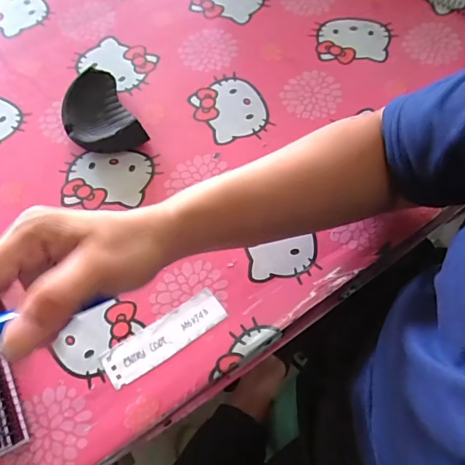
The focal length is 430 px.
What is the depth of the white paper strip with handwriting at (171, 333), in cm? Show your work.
Edges: (106, 374), (220, 302)
True size ≈ 11.3 cm
Size in pixels = sqrt((220 - 106)^2 + (374 - 302)^2) = 135 px
Depth = focal length * true size / size in pixels = 430 * 11.3 / 135 = 36.0 cm
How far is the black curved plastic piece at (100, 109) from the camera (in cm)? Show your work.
Edges: (86, 68), (134, 149)
True size ≈ 9.6 cm
Size in pixels = sqrt((134 - 86)^2 + (149 - 68)^2) = 94 px
Depth = focal length * true size / size in pixels = 430 * 9.6 / 94 = 43.9 cm
